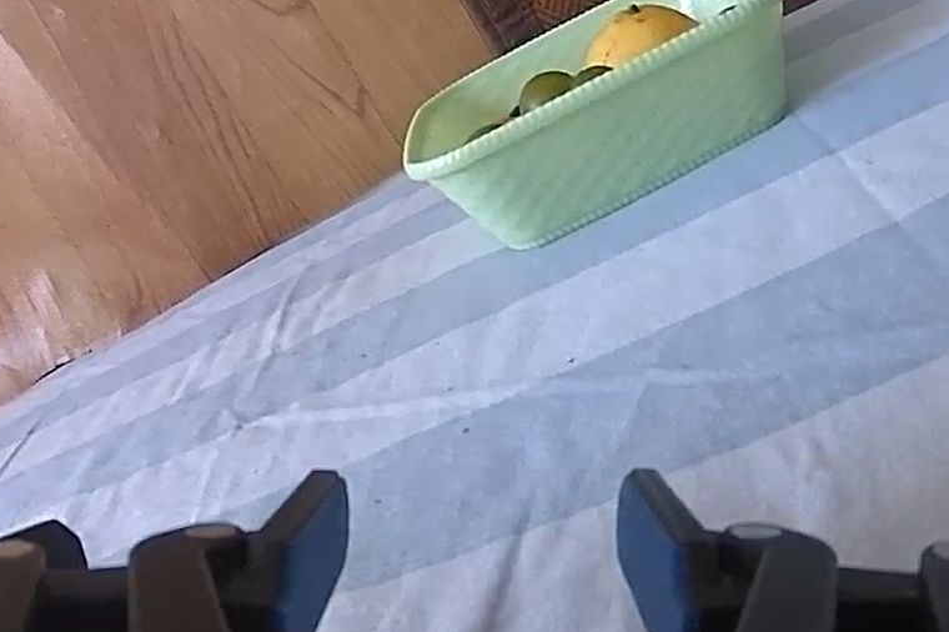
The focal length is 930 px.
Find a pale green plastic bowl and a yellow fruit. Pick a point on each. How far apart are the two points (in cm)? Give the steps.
Pale green plastic bowl: pixel (586, 154), depth ~ 35.4 cm
Yellow fruit: pixel (634, 30), depth ~ 36.9 cm
Offset in the image plane ~ 5.8 cm
Depth offset = 36.9 - 35.4 = 1.5 cm
Distance = sqrt(offset in the image plane**2 + depth offset**2) = sqrt(5.8**2 + 1.5**2) = 6.0 cm
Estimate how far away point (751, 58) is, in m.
0.341
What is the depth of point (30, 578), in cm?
7.9
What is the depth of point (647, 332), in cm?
27.9
